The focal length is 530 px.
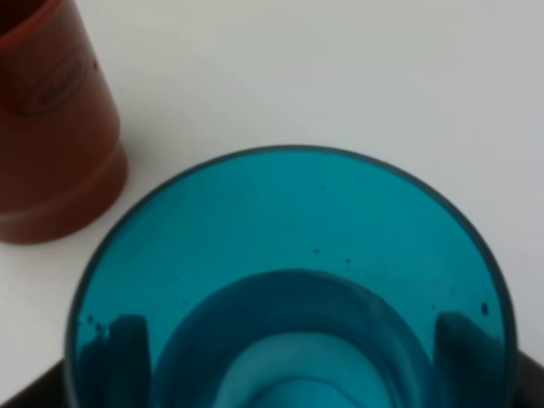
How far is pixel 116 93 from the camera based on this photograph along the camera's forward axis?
0.260 meters

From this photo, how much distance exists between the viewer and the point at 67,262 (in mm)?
205

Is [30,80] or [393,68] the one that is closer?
[30,80]

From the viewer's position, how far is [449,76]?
259 mm

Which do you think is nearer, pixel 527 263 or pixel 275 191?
pixel 275 191

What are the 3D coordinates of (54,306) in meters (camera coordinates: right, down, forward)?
(-0.079, 0.037, 0.194)

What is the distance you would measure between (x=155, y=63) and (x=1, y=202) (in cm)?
11.7

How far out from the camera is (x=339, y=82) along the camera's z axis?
10.21 inches

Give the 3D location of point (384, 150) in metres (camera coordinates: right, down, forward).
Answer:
(0.049, -0.024, 0.233)

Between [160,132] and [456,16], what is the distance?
0.559 ft

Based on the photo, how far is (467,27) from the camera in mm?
281

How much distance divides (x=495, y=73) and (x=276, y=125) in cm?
11.2

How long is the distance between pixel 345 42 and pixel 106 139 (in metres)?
0.140

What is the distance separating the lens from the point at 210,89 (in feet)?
0.852

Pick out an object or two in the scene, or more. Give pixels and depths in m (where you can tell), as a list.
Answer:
- red cup (44, 126): 0.172 m
- teal cup (292, 282)

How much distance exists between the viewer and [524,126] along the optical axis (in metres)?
0.239

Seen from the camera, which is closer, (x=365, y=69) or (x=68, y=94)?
(x=68, y=94)

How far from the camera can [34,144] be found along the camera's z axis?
17.4 centimetres
